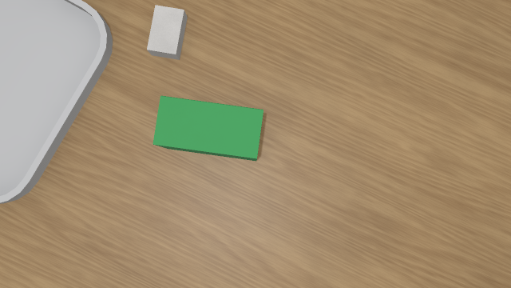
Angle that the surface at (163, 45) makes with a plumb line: 90°
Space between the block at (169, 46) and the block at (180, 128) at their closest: 3.9 cm
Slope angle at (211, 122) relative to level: 0°
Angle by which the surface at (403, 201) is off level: 0°
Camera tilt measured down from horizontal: 86°
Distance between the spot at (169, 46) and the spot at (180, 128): 7.8 cm
